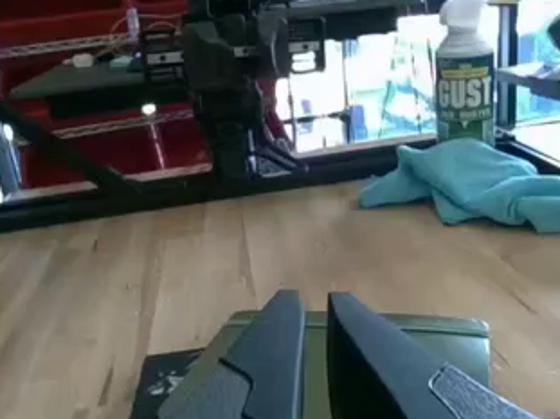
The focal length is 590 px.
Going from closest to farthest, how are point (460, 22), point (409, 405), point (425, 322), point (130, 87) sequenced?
point (409, 405) < point (425, 322) < point (460, 22) < point (130, 87)

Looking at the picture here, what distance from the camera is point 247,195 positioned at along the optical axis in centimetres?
76.2

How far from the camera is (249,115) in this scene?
28.43 inches

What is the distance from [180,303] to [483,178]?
0.333 metres

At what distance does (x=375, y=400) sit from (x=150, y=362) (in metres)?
0.356

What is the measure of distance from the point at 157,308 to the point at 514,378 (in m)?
0.287

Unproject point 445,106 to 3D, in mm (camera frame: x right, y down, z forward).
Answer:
(189, -117, 671)

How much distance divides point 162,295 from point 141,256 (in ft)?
0.337

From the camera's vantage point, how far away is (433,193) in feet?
2.084

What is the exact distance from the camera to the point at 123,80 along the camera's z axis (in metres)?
1.074

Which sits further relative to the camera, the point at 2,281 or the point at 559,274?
the point at 2,281

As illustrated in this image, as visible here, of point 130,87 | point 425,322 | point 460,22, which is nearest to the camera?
point 425,322

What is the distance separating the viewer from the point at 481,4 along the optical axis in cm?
64.6

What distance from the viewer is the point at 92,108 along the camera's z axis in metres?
1.088

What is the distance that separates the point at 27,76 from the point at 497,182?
2.192 meters

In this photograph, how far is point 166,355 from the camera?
1.326 feet

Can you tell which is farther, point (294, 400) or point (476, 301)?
point (476, 301)

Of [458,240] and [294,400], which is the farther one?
[458,240]

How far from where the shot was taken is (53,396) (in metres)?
0.396

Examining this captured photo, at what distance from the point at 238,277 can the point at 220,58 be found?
201 millimetres

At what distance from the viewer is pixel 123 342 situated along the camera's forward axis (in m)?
0.451

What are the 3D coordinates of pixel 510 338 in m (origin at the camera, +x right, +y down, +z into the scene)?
(0.158, 0.089, 0.401)

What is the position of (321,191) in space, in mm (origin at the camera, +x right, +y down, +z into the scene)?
(52, -23, 740)
